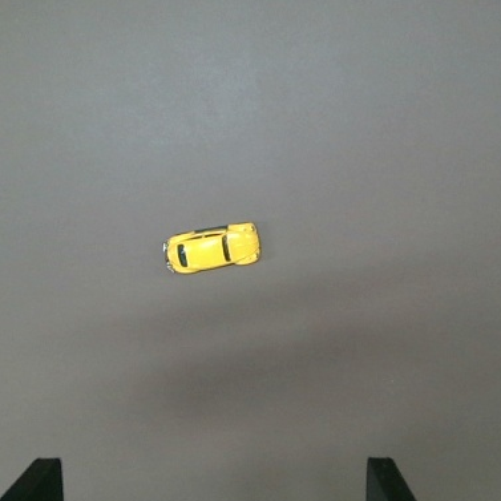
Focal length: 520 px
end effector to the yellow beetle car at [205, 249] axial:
42 centimeters.
